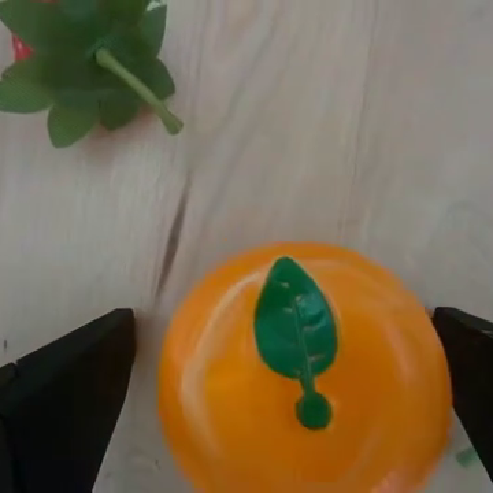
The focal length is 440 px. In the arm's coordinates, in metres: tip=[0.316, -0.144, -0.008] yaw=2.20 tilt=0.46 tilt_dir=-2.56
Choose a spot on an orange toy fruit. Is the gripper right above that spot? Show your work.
Orange toy fruit: pixel (303, 370)
Where the gripper would land: (272, 328)
Error right in the image ~ 0.001 m
Error up in the image ~ -0.006 m
Image right, in the arm's axes = (cos(yaw), sin(yaw)) = (cos(2.20), sin(2.20)) = (-0.589, 0.808)
Image up, in the arm's axes = (-sin(yaw), cos(yaw)) = (-0.808, -0.589)
Move = error right * image right + error up * image up = 0.001 * (-0.589, 0.808) + (-0.006) * (-0.808, -0.589) = (0.004, 0.004) m
Goal = tip + move = (0.316, -0.144) + (0.004, 0.004) = (0.320, -0.140) m
Length of the move = sqrt(0.004**2 + 0.004**2) = 0.006 m
Lined up (within 0.02 m)? 0.006 < 0.02, so yes
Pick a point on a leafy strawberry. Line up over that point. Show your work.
Leafy strawberry: pixel (85, 62)
Where the gripper would land: (272, 328)
Error right in the image ~ -0.040 m
Error up in the image ~ 0.052 m
Image right, in the arm's axes = (cos(yaw), sin(yaw)) = (cos(2.20), sin(2.20)) = (-0.589, 0.808)
Image up, in the arm's axes = (-sin(yaw), cos(yaw)) = (-0.808, -0.589)
Move = error right * image right + error up * image up = -0.040 * (-0.589, 0.808) + 0.052 * (-0.808, -0.589) = (-0.018, -0.063) m
Goal = tip + move = (0.316, -0.144) + (-0.018, -0.063) = (0.298, -0.207) m
Length of the move = sqrt((-0.018)**2 + (-0.063)**2) = 0.066 m
Lined up already (within 0.02 m)? 0.066 >= 0.02, so no
